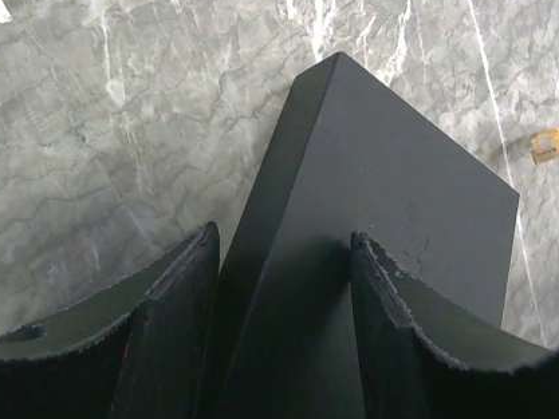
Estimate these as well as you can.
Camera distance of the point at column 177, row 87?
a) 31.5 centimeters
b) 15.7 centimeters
b

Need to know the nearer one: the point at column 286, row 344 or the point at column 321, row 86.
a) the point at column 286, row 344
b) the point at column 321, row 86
a

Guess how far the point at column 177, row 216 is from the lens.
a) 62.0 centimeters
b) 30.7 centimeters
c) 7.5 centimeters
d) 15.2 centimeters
d

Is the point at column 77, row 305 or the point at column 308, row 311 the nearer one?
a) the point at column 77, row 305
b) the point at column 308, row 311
a

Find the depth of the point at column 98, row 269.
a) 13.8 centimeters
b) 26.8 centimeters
a

